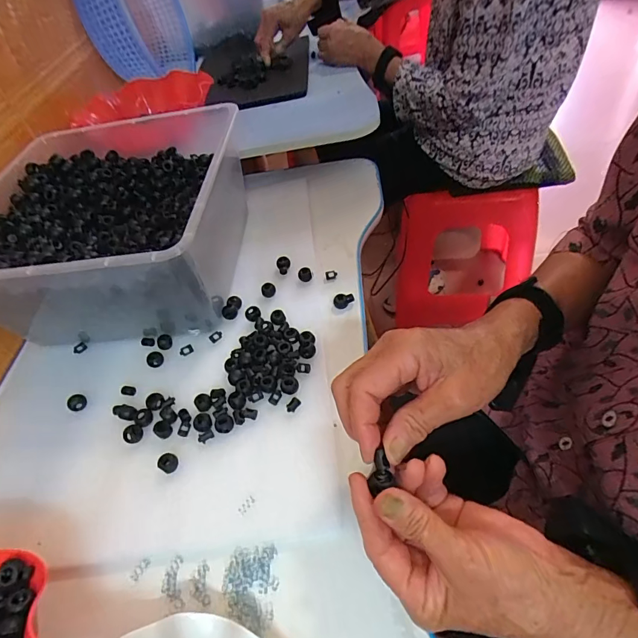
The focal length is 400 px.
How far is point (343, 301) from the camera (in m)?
0.466
